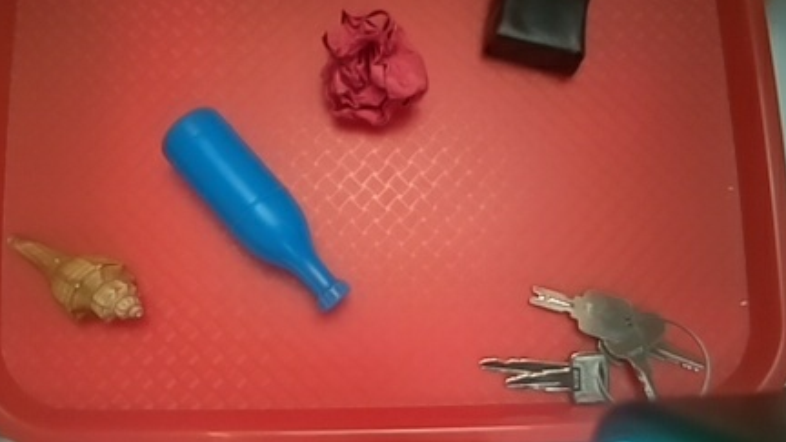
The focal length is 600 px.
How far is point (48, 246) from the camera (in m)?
0.289
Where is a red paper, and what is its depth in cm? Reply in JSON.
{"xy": [373, 73], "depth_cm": 27.5}
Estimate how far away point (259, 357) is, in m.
0.285
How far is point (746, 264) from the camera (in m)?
0.294
